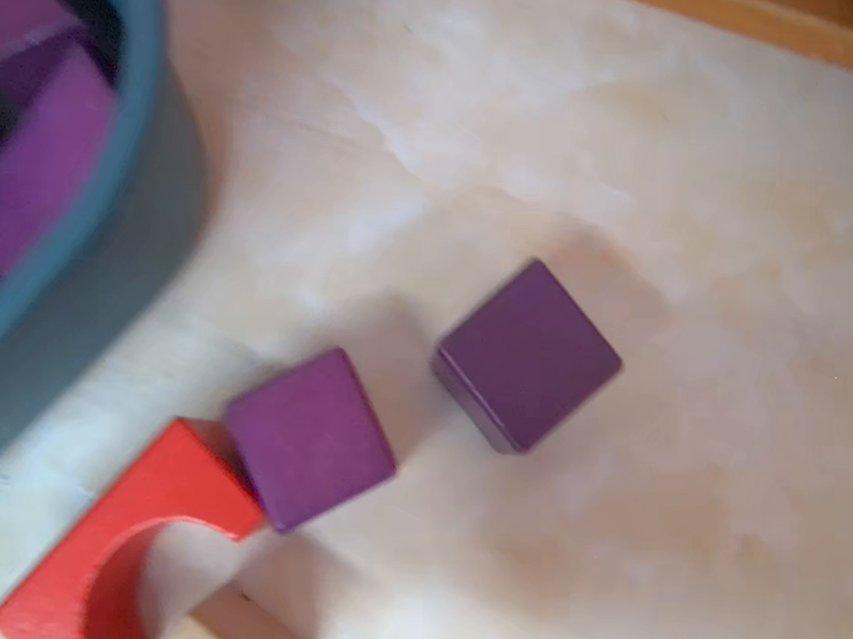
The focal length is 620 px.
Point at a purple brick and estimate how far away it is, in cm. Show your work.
Location: (305, 426)
Edge pixels: (277, 377), (341, 502)
Apparent size = √((341 − 277)² + (502 − 377)²) = 140 px
Physical size ≈ 2.8 cm
Depth = focal length × physical size ÷ apparent size = 620 × 2.8 ÷ 140 = 12.4 cm
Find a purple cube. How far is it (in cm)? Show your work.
Location: (525, 357)
Edge pixels: (478, 308), (569, 414)
Apparent size = √((569 − 478)² + (414 − 308)²) = 140 px
Physical size ≈ 2.8 cm
Depth = focal length × physical size ÷ apparent size = 620 × 2.8 ÷ 140 = 12.4 cm
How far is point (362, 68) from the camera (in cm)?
16.8
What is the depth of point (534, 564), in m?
0.155
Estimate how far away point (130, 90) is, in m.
0.100
